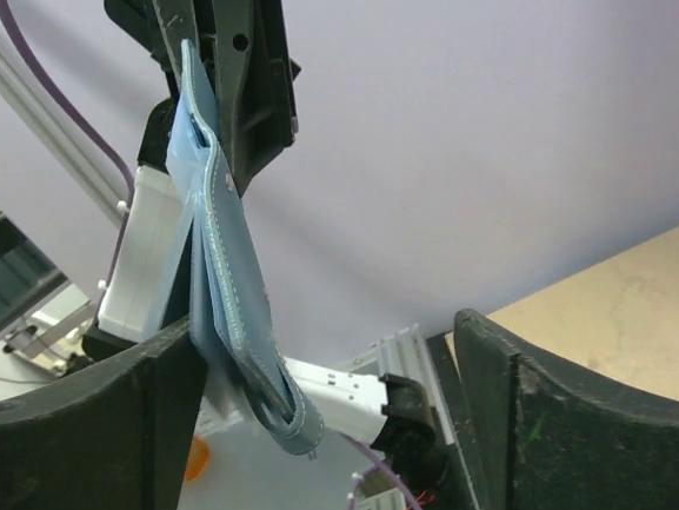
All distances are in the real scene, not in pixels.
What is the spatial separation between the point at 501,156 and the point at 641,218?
258 mm

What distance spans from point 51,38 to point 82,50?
41mm

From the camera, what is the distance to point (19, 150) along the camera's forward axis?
0.82 meters

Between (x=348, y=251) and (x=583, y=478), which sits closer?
(x=583, y=478)

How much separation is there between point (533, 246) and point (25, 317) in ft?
3.57

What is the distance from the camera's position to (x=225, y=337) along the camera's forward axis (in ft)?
0.39

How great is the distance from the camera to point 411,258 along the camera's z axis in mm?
773

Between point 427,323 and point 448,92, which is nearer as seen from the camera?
point 448,92

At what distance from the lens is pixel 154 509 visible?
0.311 ft

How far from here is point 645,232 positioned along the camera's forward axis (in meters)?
0.74

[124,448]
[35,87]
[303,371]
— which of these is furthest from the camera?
[35,87]

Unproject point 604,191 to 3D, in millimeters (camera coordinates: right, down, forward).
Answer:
(407, -98, 712)

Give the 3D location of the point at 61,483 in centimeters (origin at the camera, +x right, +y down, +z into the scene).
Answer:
(-4.0, 3.3, 6.4)

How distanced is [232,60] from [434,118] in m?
0.49

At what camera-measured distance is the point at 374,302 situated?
81.6 cm

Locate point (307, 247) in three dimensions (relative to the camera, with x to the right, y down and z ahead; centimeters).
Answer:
(-5.3, -1.1, 76.6)

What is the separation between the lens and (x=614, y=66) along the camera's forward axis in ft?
2.09

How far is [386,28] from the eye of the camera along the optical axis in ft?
2.01

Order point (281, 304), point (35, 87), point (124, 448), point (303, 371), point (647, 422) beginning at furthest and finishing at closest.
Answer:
point (281, 304), point (35, 87), point (303, 371), point (124, 448), point (647, 422)

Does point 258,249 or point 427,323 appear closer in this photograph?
point 258,249

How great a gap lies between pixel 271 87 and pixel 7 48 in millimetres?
553

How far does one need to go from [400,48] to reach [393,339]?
1.583 feet

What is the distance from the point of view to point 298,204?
0.73 m
